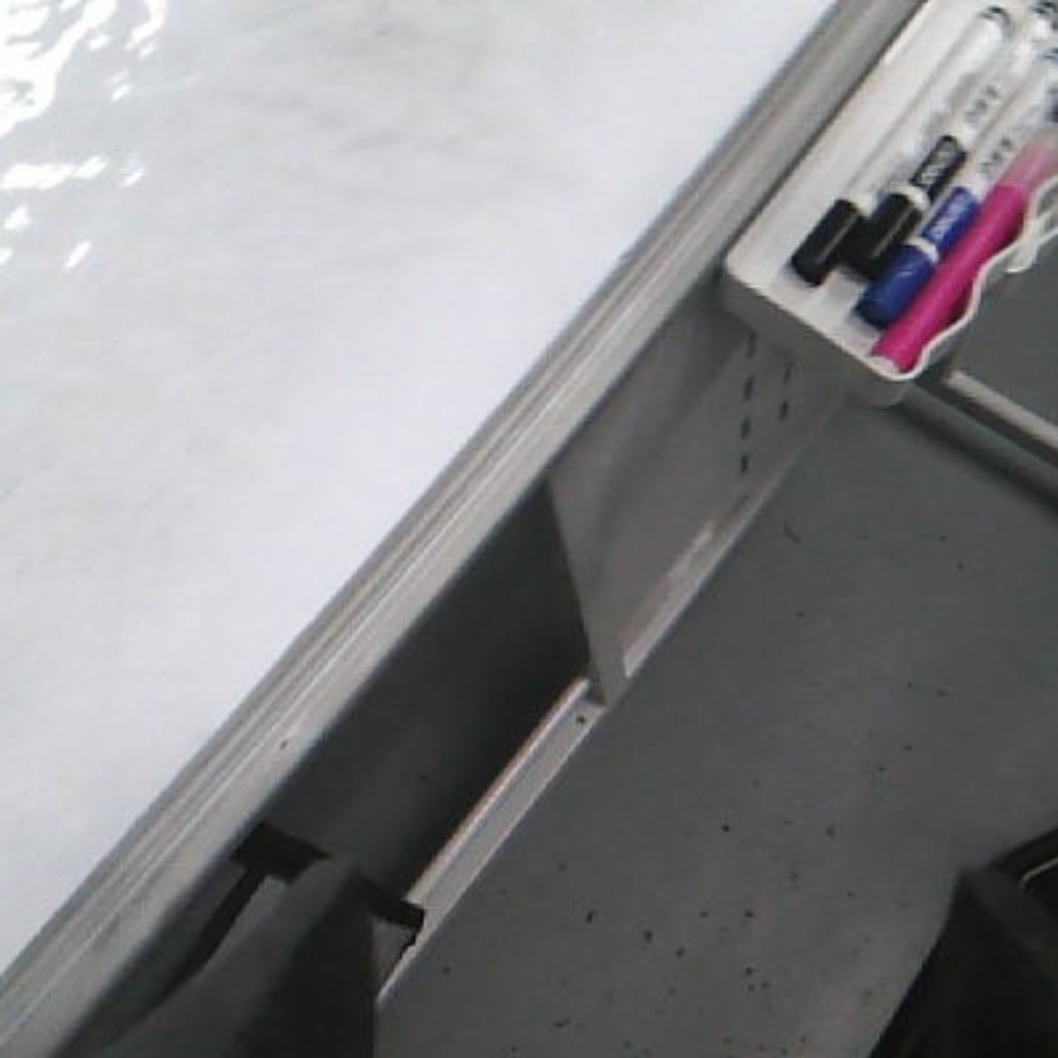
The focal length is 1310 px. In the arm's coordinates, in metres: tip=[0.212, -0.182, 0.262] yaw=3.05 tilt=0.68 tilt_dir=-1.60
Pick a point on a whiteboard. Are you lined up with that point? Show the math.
Whiteboard: at (123, 401)
Spot straight below the gripper: (673, 1016)
Gap right in the image ≈ -0.103 m
Gap up in the image ≈ 0.104 m
Image right, in the arm's axes = (cos(yaw), sin(yaw)) = (cos(3.05), sin(3.05)) = (-0.996, 0.091)
Image up, in the arm's axes = (-sin(yaw), cos(yaw)) = (-0.091, -0.996)
Move = gap right * image right + gap up * image up = -0.103 * (-0.996, 0.091) + 0.104 * (-0.091, -0.996) = (0.093, -0.113) m
Goal = tip + move = (0.212, -0.182) + (0.093, -0.113) = (0.305, -0.295) m
Length of the move = sqrt(0.093^2 + (-0.113)^2) = 0.146 m
Lined up (within 0.02 m)? 0.146 >= 0.02, so no
